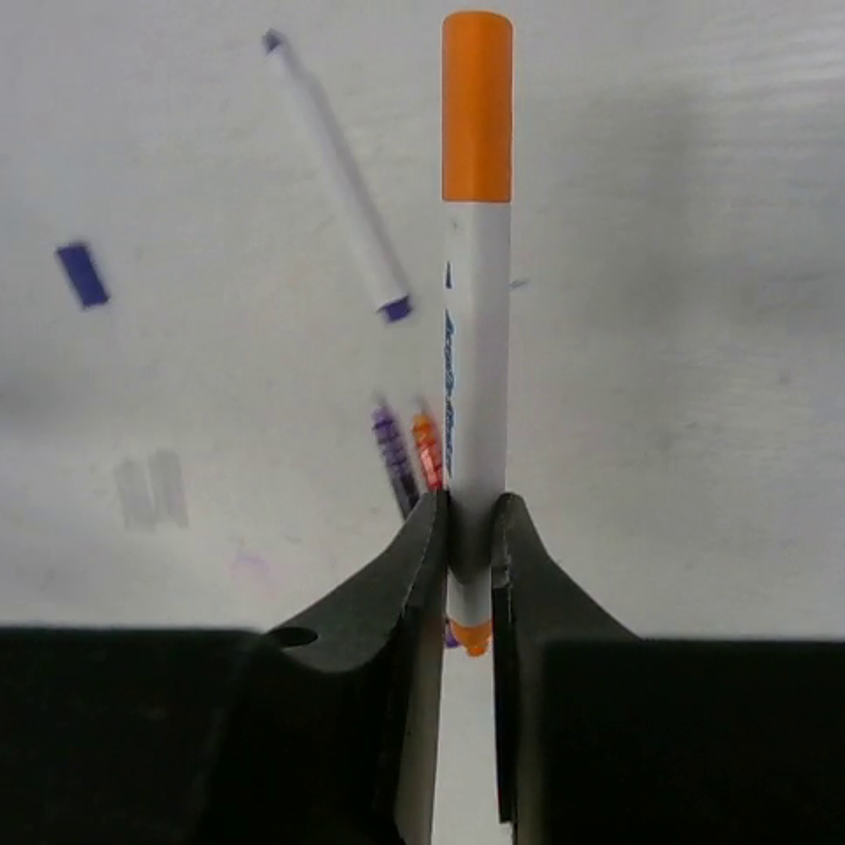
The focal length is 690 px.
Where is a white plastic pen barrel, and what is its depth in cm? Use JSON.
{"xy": [476, 36], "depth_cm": 11.4}
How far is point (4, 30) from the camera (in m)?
0.306
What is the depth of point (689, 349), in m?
0.231
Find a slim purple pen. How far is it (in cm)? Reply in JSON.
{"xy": [386, 426], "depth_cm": 29.1}
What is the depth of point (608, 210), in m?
0.225
